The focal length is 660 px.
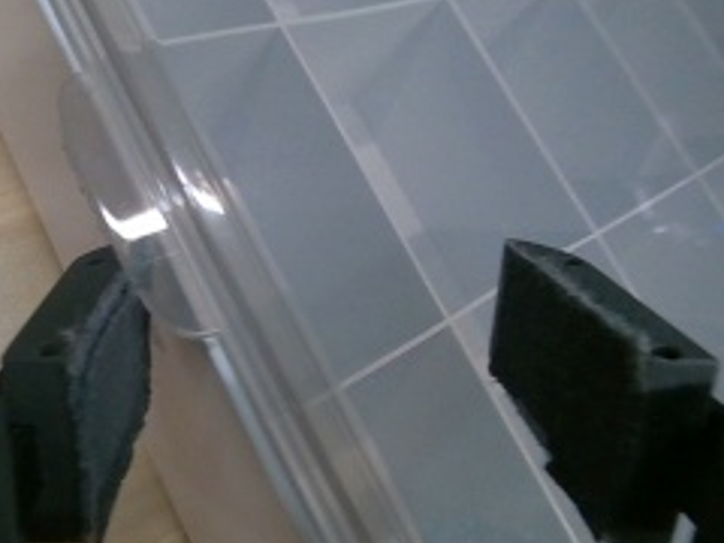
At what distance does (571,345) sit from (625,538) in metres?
0.022

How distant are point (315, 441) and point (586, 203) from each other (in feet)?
0.400

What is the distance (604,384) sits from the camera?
0.081 meters

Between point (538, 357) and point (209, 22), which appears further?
point (209, 22)

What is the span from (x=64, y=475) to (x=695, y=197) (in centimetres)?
19.7

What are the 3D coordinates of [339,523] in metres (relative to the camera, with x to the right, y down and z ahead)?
(-0.003, 0.035, 0.094)

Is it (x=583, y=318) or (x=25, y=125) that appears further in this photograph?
(x=25, y=125)

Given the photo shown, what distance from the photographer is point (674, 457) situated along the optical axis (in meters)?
0.078

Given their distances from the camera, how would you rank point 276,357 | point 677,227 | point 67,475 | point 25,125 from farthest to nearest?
1. point 677,227
2. point 25,125
3. point 276,357
4. point 67,475

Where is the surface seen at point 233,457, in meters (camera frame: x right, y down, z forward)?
(-0.017, 0.025, 0.088)

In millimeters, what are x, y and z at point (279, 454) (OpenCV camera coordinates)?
(-12, 26, 93)

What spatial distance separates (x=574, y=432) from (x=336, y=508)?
3.4 centimetres

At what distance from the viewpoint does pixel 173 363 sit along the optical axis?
89 mm

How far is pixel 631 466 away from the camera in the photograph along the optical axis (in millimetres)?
77

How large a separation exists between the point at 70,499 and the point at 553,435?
2.37 inches

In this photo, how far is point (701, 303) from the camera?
7.80 inches

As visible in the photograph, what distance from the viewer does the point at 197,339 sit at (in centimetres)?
8.9

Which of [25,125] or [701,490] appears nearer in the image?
[701,490]

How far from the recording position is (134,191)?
9.5cm

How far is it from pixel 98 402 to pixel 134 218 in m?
0.026

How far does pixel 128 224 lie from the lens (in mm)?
82

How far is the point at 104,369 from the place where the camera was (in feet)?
0.240

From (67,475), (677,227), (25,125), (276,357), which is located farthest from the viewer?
(677,227)
